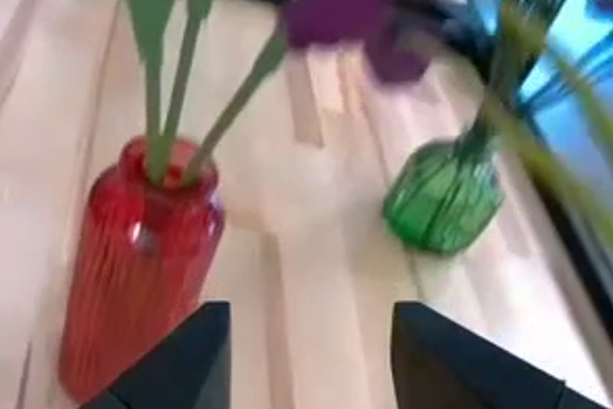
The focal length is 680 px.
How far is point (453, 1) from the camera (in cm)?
73.5
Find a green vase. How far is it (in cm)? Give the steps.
Pixel: (445, 197)
Opposite edges: (413, 153), (487, 227)
Apparent size = √((487 - 413)² + (227 - 153)²) = 105 px
True size ≈ 6.8 cm
Distance from the camera = focal length · true size / apparent size = 680 · 6.8 / 105 = 44.0 cm
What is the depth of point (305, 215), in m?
0.45
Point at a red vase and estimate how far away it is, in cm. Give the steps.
Pixel: (153, 226)
Opposite edges: (75, 261), (202, 283)
Apparent size = √((202 - 75)² + (283 - 261)²) = 129 px
True size ≈ 4.9 cm
Distance from the camera = focal length · true size / apparent size = 680 · 4.9 / 129 = 25.8 cm
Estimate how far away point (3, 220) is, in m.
0.37
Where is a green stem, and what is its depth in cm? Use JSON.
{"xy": [270, 59], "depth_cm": 18.9}
